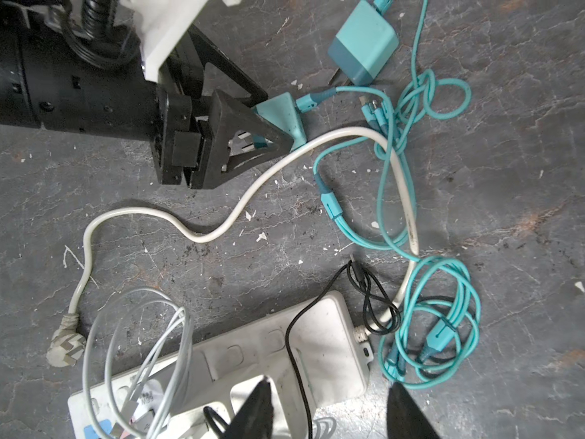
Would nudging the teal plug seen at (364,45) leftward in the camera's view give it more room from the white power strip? no
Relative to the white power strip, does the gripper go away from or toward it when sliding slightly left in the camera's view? toward
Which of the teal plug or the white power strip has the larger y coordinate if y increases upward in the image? the teal plug
